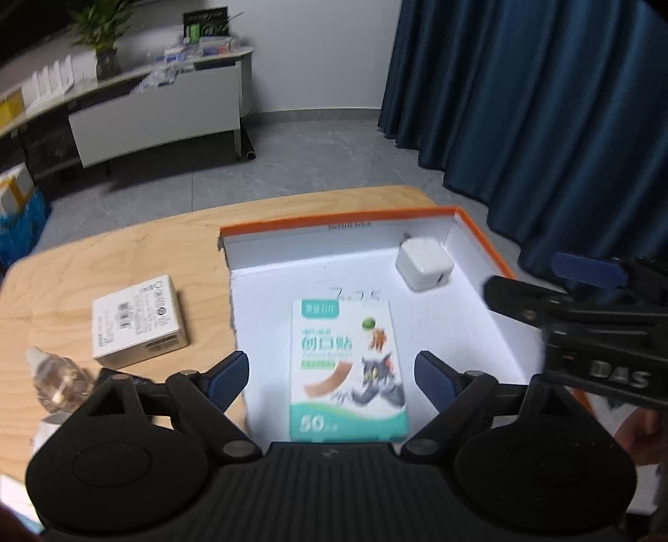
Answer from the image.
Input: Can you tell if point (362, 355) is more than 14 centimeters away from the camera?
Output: yes
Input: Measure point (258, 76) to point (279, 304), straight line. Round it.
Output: 141 centimeters
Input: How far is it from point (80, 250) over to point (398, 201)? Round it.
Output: roughly 39 centimeters
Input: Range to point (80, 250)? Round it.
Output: About 27 centimeters from the camera.
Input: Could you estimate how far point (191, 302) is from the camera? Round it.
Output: Close to 24 centimeters.
